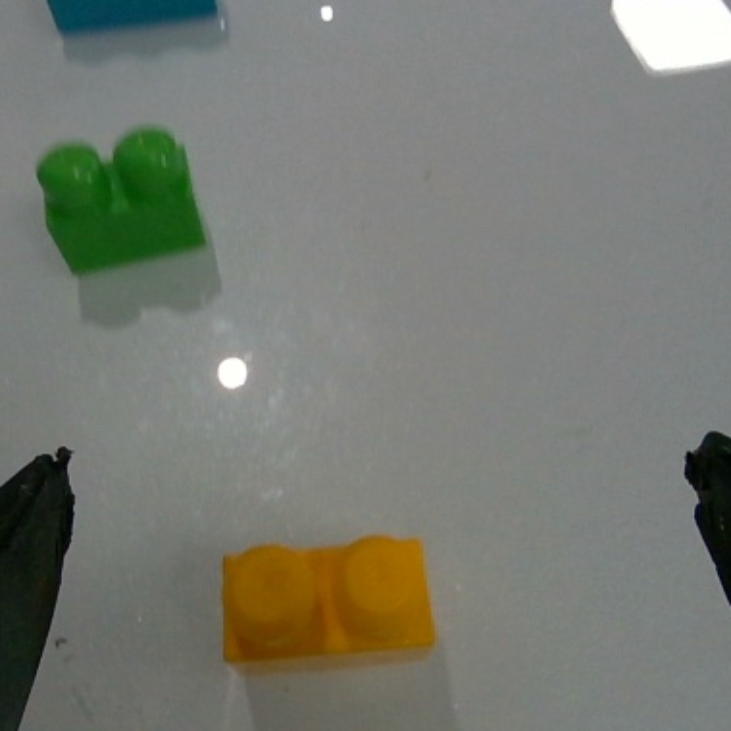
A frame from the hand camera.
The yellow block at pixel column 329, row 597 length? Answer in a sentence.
The object referred to as the yellow block at pixel column 329, row 597 is roughly 58 millimetres long.
